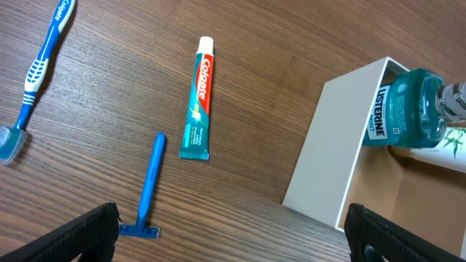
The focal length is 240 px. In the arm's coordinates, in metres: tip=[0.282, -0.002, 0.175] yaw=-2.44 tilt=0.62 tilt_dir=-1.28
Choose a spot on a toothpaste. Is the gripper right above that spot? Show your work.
Toothpaste: at (194, 144)
Where the gripper would land: (187, 177)
Gap right in the image ≈ 0.005 m
Gap up in the image ≈ 0.037 m
Image right, in the arm's axes = (cos(yaw), sin(yaw)) = (cos(-2.44), sin(-2.44)) = (-0.764, -0.645)
Image up, in the arm's axes = (-sin(yaw), cos(yaw)) = (0.645, -0.764)
Move = gap right * image right + gap up * image up = 0.005 * (-0.764, -0.645) + 0.037 * (0.645, -0.764) = (0.020, -0.031) m
New position = tip + move = (0.282, -0.002) + (0.020, -0.031) = (0.302, -0.033) m
Length of the move = sqrt(0.020^2 + (-0.031)^2) = 0.037 m
Lined up (within 0.02 m)? 0.037 >= 0.02, so no
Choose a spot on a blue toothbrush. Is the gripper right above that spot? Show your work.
Blue toothbrush: at (13, 135)
Where the gripper would land: (187, 177)
Gap right in the image ≈ -0.166 m
Gap up in the image ≈ 0.042 m
Image right, in the arm's axes = (cos(yaw), sin(yaw)) = (cos(-2.44), sin(-2.44)) = (-0.764, -0.645)
Image up, in the arm's axes = (-sin(yaw), cos(yaw)) = (0.645, -0.764)
Move = gap right * image right + gap up * image up = -0.166 * (-0.764, -0.645) + 0.042 * (0.645, -0.764) = (0.154, 0.075) m
New position = tip + move = (0.282, -0.002) + (0.154, 0.075) = (0.436, 0.073) m
Length of the move = sqrt(0.154^2 + 0.075^2) = 0.171 m
Lined up (within 0.02 m)? 0.171 >= 0.02, so no
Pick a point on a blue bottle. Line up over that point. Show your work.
Blue bottle: at (418, 105)
Where the gripper would land: (187, 177)
Gap right in the image ≈ 0.190 m
Gap up in the image ≈ 0.071 m
Image right, in the arm's axes = (cos(yaw), sin(yaw)) = (cos(-2.44), sin(-2.44)) = (-0.764, -0.645)
Image up, in the arm's axes = (-sin(yaw), cos(yaw)) = (0.645, -0.764)
Move = gap right * image right + gap up * image up = 0.190 * (-0.764, -0.645) + 0.071 * (0.645, -0.764) = (-0.099, -0.177) m
New position = tip + move = (0.282, -0.002) + (-0.099, -0.177) = (0.183, -0.179) m
Length of the move = sqrt((-0.099)^2 + (-0.177)^2) = 0.203 m
Lined up before moving (within 0.02 m)? 0.203 >= 0.02, so no
